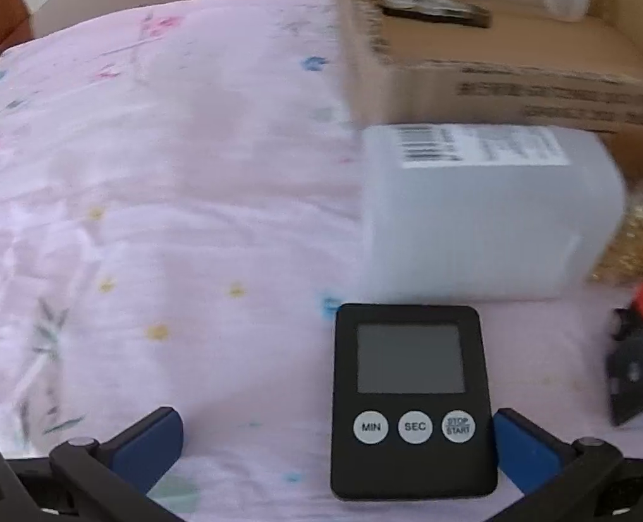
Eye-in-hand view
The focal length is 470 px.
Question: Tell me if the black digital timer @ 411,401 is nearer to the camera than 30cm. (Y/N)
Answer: Y.

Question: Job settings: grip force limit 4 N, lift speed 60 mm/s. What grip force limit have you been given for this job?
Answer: The grip force limit is 4 N.

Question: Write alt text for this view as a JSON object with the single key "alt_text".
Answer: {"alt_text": "A black digital timer between two gripper fingers on a patterned cloth, with a translucent white container and a cardboard box behind it."}

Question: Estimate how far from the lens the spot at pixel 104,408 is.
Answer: 14.6cm.

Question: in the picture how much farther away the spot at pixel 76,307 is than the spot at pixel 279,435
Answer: 2.7cm.

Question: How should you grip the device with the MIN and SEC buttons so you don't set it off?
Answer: Hold it by its sides, clear of the buttons.

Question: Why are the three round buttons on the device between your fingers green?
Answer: They aren't green; the three round buttons are white.

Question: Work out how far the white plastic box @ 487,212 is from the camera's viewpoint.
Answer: 13.1cm.

